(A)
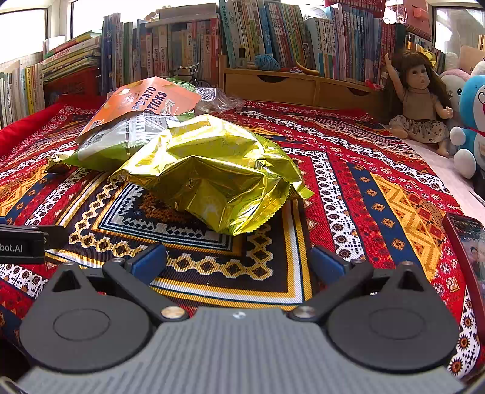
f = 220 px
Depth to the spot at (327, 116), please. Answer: 48.0 cm
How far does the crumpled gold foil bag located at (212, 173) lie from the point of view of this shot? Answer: 15.2 cm
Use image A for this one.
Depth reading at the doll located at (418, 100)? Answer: 39.5 cm
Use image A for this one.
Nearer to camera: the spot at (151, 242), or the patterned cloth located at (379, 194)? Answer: the spot at (151, 242)
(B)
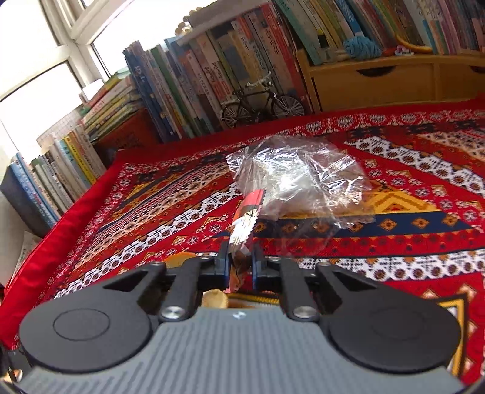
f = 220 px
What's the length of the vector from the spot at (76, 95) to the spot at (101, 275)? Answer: 79.7 cm
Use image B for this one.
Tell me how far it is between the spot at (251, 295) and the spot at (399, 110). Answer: 35.4 cm
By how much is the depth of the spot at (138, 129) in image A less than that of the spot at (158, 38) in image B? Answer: 15.7 cm
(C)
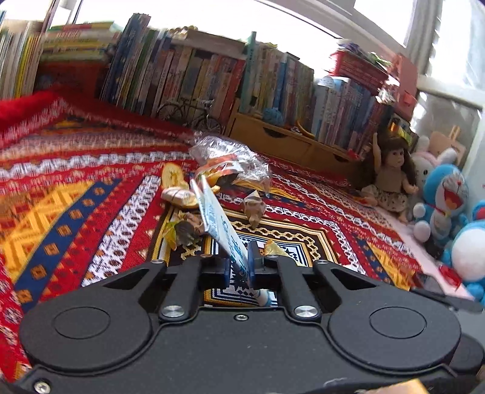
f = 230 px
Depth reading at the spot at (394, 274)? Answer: 29.4 cm
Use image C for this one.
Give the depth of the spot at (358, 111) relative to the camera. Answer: 66.2 cm
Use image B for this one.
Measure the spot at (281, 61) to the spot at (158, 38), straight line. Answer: 28.1 cm
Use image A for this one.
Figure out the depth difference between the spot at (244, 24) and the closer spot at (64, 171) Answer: 25.9 cm
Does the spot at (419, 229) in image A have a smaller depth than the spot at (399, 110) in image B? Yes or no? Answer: yes
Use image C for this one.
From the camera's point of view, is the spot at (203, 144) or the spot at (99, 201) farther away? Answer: the spot at (203, 144)
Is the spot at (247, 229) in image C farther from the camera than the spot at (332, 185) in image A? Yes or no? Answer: yes
